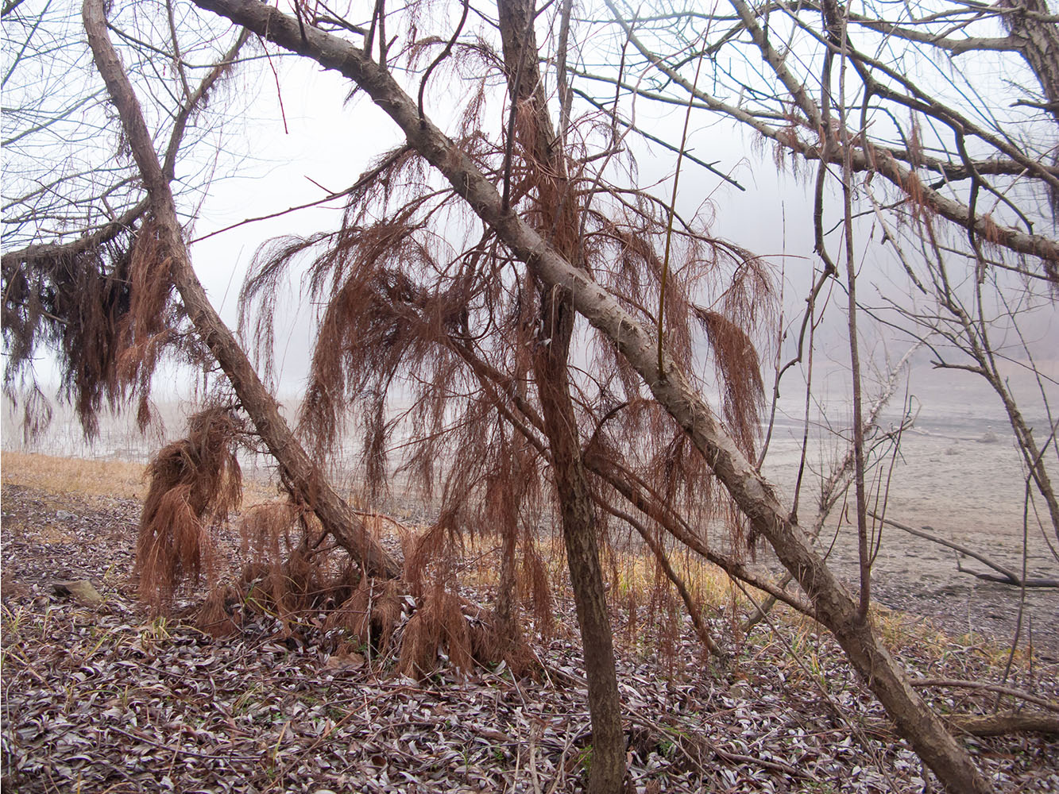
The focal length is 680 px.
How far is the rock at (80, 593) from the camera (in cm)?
297.3
